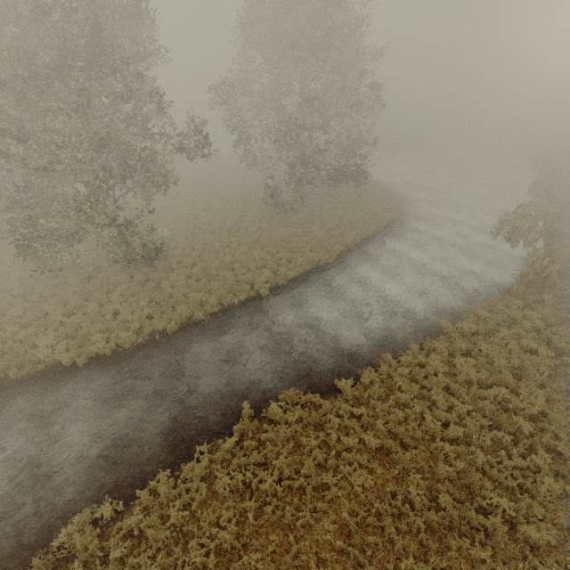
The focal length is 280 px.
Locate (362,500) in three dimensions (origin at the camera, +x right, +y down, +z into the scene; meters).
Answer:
(2.15, 5.94, 7.87)

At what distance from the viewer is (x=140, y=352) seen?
12.8 m

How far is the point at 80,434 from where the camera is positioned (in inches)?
385

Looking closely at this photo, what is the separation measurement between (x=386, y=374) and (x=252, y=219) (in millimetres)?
18415

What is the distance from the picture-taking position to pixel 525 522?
745cm

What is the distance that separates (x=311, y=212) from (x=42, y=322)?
20.6 metres

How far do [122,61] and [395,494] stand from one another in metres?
19.1

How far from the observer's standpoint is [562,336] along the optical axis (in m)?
12.6

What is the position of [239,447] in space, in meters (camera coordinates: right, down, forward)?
(-1.47, 5.20, 9.12)

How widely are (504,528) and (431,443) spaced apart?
2.25m

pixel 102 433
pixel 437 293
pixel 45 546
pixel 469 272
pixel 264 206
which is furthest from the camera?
pixel 264 206

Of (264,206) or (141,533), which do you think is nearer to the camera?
(141,533)

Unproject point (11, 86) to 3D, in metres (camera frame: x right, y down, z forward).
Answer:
(-10.91, -7.89, 11.35)

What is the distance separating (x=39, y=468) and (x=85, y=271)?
501 inches

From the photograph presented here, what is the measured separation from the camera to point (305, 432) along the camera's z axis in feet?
31.4

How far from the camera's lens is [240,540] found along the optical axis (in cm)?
727

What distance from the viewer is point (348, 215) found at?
86.0ft

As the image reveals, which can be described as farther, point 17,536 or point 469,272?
point 469,272

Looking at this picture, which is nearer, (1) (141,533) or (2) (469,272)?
(1) (141,533)

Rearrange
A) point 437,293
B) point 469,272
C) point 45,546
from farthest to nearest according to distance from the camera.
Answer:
point 469,272 > point 437,293 > point 45,546

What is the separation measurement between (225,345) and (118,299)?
7.07m

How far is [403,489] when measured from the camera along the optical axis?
304 inches
